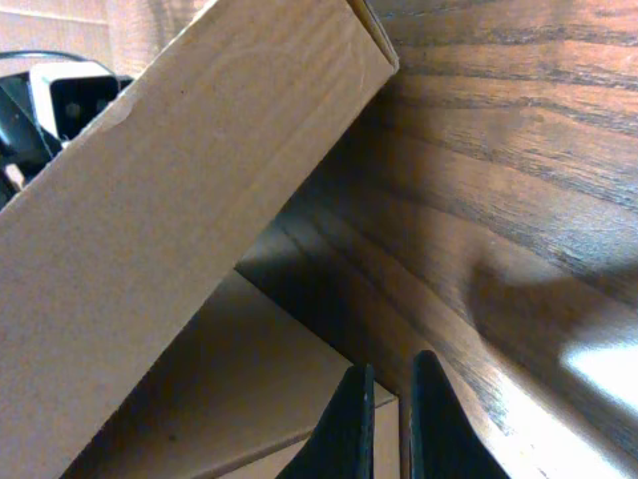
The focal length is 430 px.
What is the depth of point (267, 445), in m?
0.114
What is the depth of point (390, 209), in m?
0.125
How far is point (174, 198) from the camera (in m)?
0.081
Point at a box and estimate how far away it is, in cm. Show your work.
Pixel: (103, 257)
Edge pixels: (59, 156), (215, 284)
Span in the image = sqrt((215 - 59)^2 + (284 - 156)^2) = 202 px
Physical span: about 3.6 cm
Depth = focal length * physical span / span in the image = 430 * 3.6 / 202 = 7.7 cm
